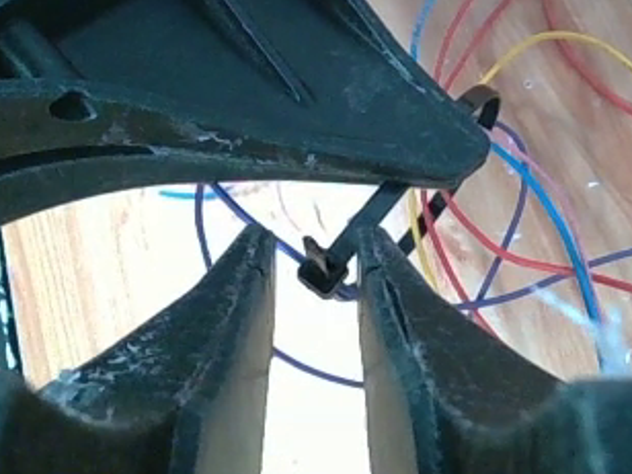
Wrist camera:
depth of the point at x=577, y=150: 25.1 cm
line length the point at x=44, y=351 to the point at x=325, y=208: 15.1 cm
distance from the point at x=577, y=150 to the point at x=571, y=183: 1.1 cm
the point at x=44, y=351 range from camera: 35.9 cm
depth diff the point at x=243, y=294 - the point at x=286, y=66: -4.1 cm
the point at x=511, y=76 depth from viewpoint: 26.4 cm
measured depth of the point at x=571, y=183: 25.1 cm
